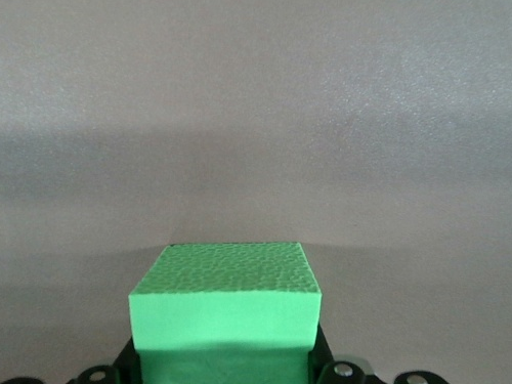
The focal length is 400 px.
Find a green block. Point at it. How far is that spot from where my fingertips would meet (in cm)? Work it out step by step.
Where the fingertips would meet: at (230, 333), depth ≈ 16.4 cm
Green block: at (225, 314), depth ≈ 12.3 cm
Ahead = object depth - fingertip depth = 12.3 - 16.4 = -4.1 cm
Right of the fingertips ≈ 0.1 cm
Down from the fingertips ≈ -2.1 cm
Total distance = √(ahead² + right² + down²) = √((-4.1)² + 0.1² + (-2.1)²) = 4.6 cm
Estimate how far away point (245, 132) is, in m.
0.173
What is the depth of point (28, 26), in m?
0.165
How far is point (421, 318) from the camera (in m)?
0.187
